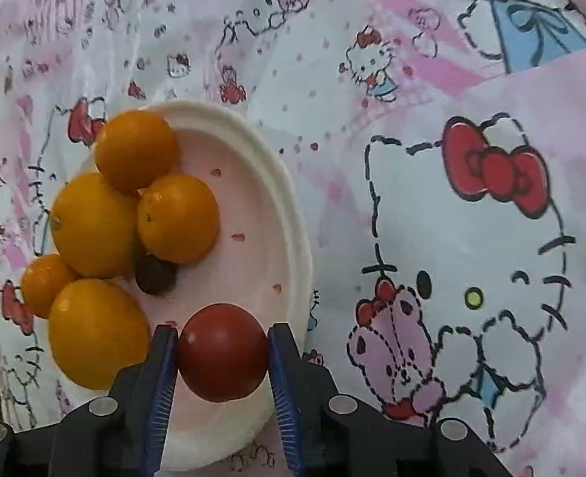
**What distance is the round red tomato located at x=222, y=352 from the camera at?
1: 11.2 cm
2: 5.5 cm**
1

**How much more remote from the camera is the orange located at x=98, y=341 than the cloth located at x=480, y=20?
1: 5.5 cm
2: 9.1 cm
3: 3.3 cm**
3

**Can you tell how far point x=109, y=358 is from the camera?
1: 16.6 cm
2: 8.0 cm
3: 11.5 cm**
1

